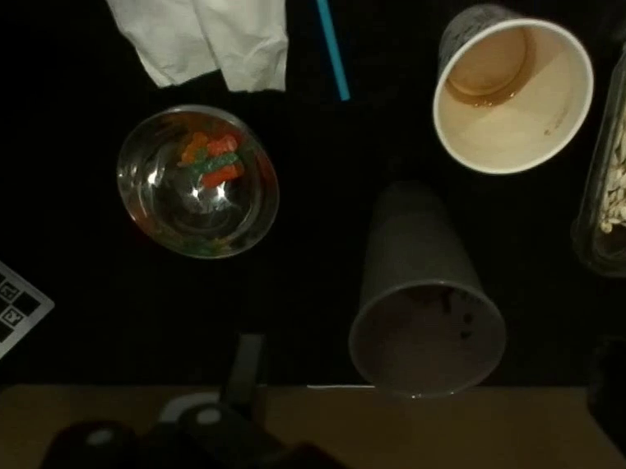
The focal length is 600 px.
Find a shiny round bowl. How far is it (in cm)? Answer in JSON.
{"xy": [195, 169], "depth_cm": 48.3}
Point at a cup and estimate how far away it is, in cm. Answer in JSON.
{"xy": [425, 341], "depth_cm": 42.7}
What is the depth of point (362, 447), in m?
0.584
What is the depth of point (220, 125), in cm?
44.8
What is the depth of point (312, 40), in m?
0.443
